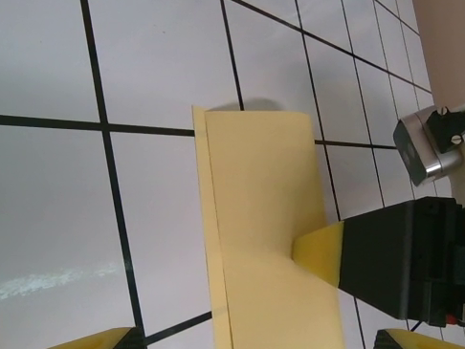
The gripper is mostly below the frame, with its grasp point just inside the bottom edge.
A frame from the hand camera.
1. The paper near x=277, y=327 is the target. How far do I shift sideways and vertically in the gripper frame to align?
Go 1.2 centimeters to the right and 9.1 centimeters down.
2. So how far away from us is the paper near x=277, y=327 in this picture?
22.4 centimeters or so.
